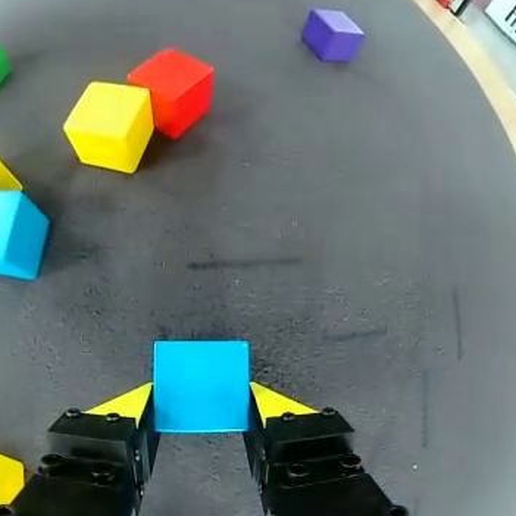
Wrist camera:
A gripper closing on the blue cube needs an opening of about 3.0 centimetres.
The camera sees the blue cube at a depth of 9.0 centimetres.
